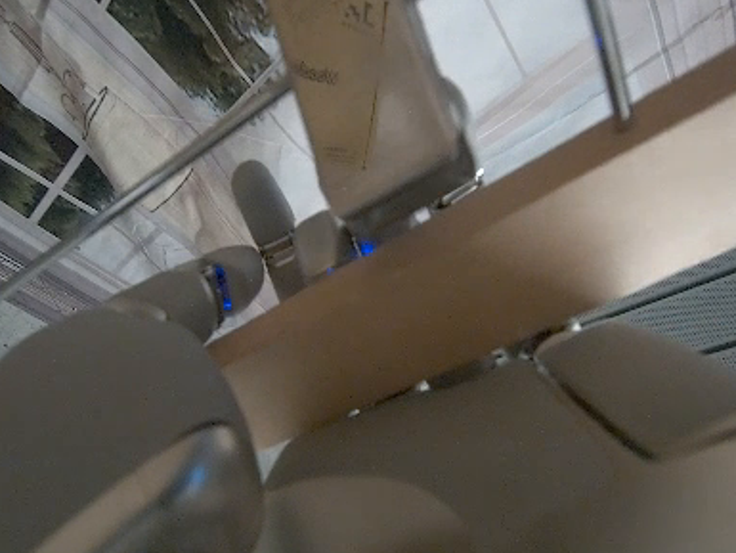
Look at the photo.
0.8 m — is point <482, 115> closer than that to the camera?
yep
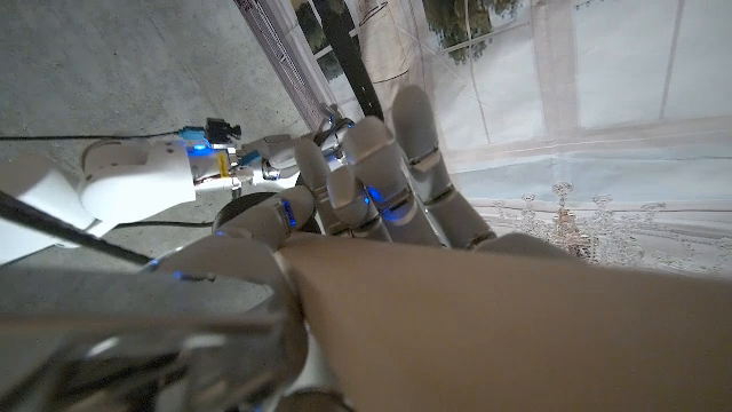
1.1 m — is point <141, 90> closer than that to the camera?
yep
